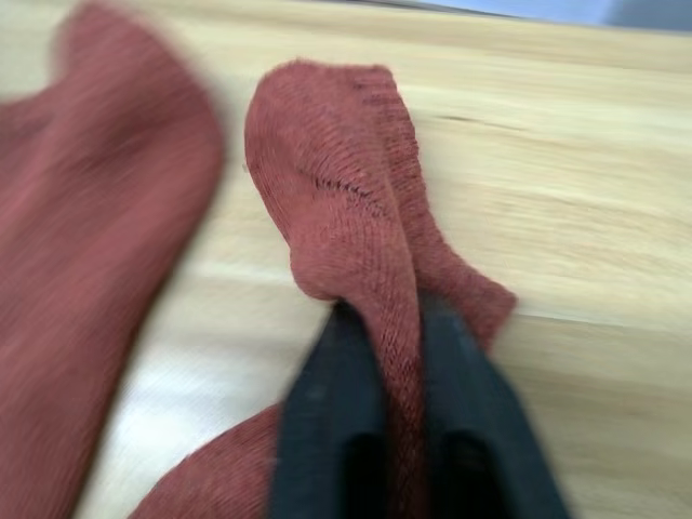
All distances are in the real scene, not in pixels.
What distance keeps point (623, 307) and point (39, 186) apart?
147mm

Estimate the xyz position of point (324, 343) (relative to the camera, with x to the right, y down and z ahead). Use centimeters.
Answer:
(-0.4, 1.4, 7.0)

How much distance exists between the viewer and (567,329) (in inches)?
4.06

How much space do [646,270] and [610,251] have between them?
0.01m

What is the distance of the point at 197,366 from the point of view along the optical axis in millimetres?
97

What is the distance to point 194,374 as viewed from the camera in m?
0.10

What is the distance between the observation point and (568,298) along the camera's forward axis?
0.11 metres

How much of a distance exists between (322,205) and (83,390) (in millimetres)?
64

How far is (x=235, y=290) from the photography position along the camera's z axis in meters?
0.10

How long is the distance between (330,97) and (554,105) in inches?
2.95

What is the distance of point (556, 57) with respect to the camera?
0.441 feet

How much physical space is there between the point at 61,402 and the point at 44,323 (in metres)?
0.02

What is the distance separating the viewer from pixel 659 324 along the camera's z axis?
103 mm

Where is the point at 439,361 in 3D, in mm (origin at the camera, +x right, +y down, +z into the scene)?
(14, 16, 64)

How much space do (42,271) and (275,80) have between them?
2.79 inches

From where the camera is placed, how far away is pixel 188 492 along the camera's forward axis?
7.5 centimetres

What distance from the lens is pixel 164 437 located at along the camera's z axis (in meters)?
0.09

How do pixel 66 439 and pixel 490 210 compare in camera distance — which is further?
pixel 490 210

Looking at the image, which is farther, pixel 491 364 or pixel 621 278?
pixel 621 278

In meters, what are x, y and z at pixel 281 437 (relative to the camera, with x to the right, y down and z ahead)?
(-0.009, 0.024, 0.057)

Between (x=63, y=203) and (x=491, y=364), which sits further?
(x=63, y=203)
